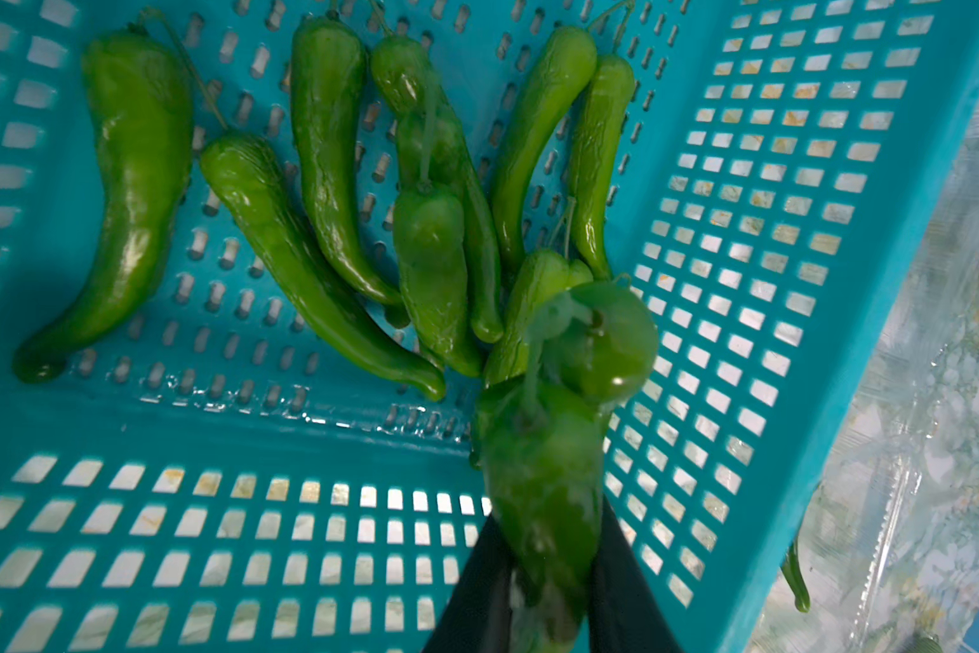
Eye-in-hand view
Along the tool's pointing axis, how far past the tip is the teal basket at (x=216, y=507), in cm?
3.3 centimeters from the fingertips.

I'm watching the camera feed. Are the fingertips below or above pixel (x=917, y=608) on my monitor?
The fingertips appear above pixel (x=917, y=608) in the photo.

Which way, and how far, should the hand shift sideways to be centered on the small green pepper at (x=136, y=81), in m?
0.112 meters to the left or so.

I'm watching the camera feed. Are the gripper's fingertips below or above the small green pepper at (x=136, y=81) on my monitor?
In the image, the gripper's fingertips are below the small green pepper at (x=136, y=81).

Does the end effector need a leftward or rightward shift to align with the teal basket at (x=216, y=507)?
Easy: left.

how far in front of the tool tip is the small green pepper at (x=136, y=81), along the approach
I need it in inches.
Around 2.6 inches forward.

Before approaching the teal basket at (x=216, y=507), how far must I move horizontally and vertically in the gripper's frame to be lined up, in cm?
Move 11.0 centimeters to the left and 4.2 centimeters down.

